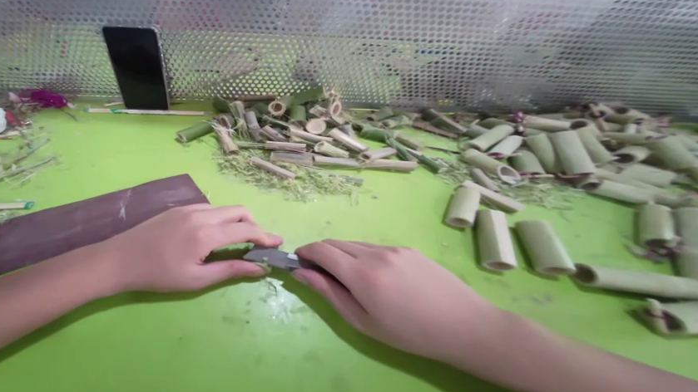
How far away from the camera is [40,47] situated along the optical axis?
0.345 m

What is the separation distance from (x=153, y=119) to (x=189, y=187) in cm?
20.7

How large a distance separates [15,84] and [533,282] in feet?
3.656

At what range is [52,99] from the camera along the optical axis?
26.3 cm

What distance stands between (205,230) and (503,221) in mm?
316

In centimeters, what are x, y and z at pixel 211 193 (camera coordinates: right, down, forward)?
(-15.4, 0.1, 28.3)

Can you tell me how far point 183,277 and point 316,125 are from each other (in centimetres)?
30.3

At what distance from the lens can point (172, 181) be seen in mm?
276

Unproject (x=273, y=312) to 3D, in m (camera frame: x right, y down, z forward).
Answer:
(-0.062, 0.127, 0.231)

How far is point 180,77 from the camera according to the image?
1.391 ft

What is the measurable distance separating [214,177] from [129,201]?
0.108 meters

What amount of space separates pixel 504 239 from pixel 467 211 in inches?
1.72

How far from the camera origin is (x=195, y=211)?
8.03 inches

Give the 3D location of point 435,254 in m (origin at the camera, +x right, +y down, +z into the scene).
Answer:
(0.077, 0.075, 0.339)

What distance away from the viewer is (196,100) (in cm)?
38.8

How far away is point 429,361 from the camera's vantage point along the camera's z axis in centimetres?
22.7

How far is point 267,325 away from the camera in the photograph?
0.224 metres

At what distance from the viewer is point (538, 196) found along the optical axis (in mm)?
464
